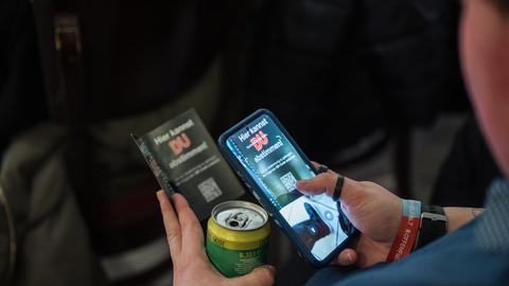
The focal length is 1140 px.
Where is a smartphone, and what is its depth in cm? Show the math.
Pixel: (279, 189)
Edge pixels: (239, 123), (335, 255)
Size in the image = √((335 − 239)² + (255 − 123)²) = 163 px
True size ≈ 16.9 cm
Depth = focal length × true size ÷ size in the image = 1140 × 16.9 ÷ 163 = 118.2 cm
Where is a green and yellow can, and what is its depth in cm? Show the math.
Pixel: (238, 237)
Edge pixels: (232, 276), (241, 201)
Size in the image = √((241 − 232)² + (276 − 201)²) = 76 px
True size ≈ 7.6 cm
Depth = focal length × true size ÷ size in the image = 1140 × 7.6 ÷ 76 = 114.0 cm
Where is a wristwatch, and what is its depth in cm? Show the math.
Pixel: (432, 225)
Edge pixels: (420, 247), (438, 207)
Size in the image = √((438 − 420)² + (247 − 207)²) = 44 px
True size ≈ 4.5 cm
Depth = focal length × true size ÷ size in the image = 1140 × 4.5 ÷ 44 = 116.6 cm
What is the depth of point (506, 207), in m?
0.964
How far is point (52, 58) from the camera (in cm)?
145.3
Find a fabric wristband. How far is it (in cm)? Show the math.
Pixel: (406, 230)
Edge pixels: (397, 260), (416, 200)
Size in the image = √((416 − 397)² + (260 − 200)²) = 63 px
True size ≈ 6.5 cm
Depth = focal length × true size ÷ size in the image = 1140 × 6.5 ÷ 63 = 117.6 cm
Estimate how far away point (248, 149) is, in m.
1.170
